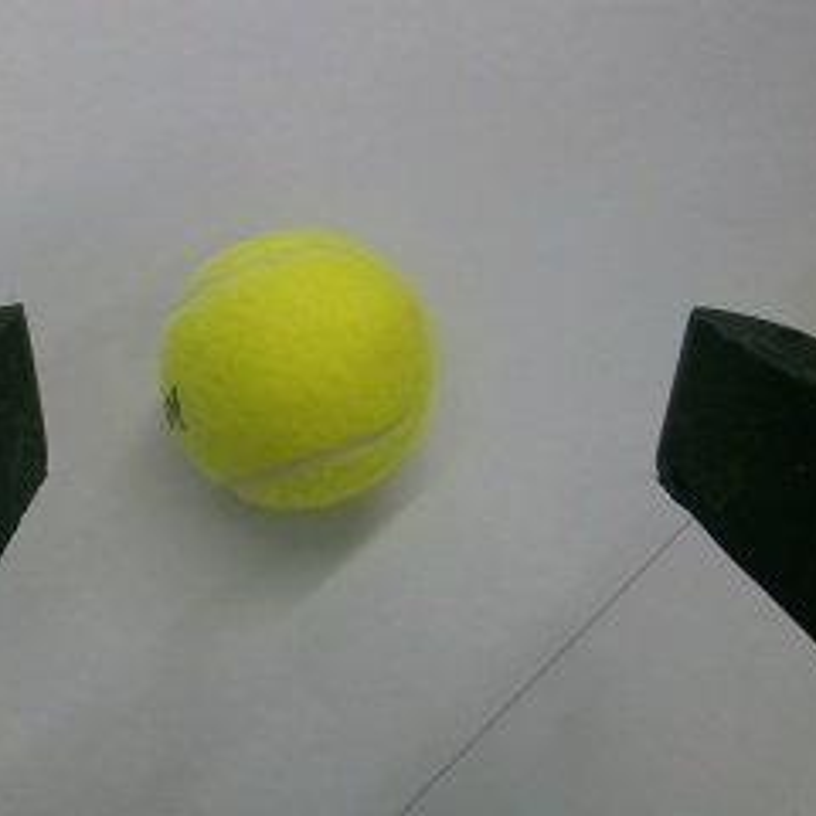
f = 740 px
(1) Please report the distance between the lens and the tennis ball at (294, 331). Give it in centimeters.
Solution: 15.0 centimeters, roughly.
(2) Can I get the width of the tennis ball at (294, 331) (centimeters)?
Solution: Just about 6.0 centimeters.
